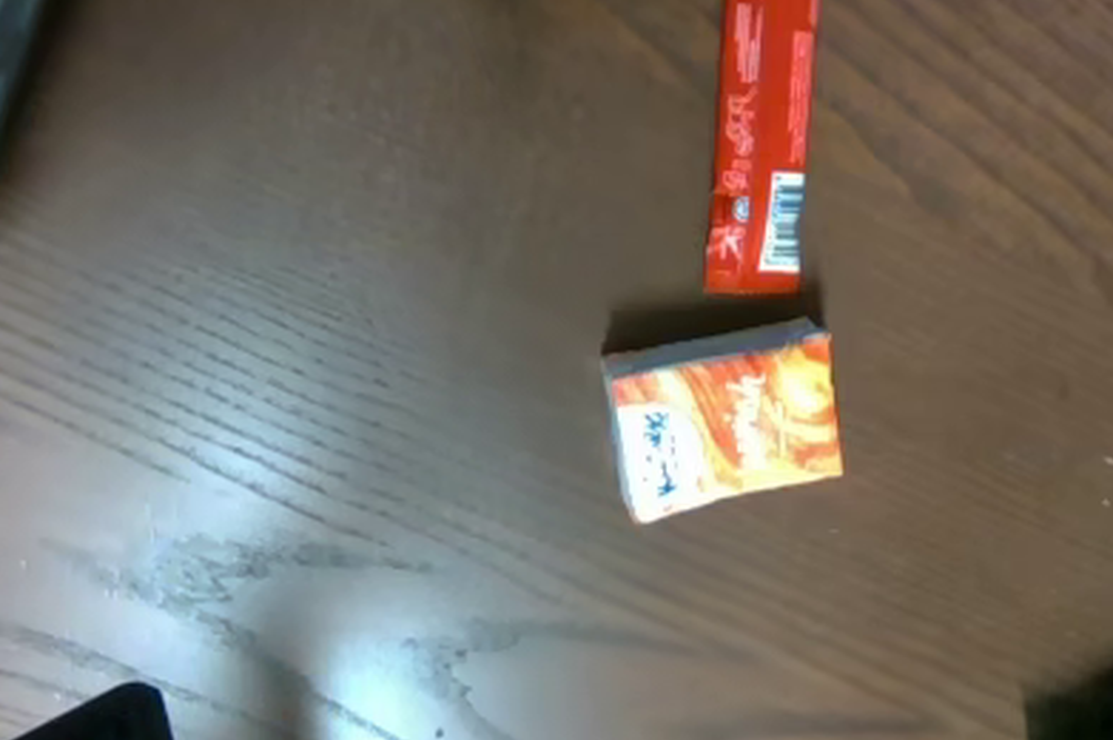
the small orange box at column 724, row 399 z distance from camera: 29.5 centimetres
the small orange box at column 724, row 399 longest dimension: 7.4 centimetres
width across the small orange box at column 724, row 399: 5.2 centimetres
